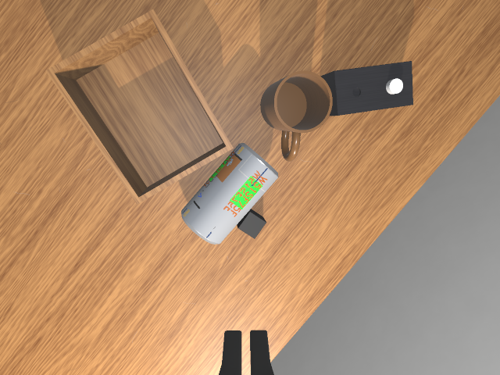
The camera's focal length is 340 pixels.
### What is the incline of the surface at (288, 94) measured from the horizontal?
about 0°

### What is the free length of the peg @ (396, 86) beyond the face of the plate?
about 0.8 centimetres

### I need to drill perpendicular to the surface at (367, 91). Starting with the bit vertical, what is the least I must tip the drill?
about 0°

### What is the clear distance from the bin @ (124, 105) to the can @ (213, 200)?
about 0.6 centimetres

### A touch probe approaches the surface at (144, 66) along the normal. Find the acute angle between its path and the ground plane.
about 90°

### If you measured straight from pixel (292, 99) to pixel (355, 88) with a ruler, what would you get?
about 8.1 centimetres

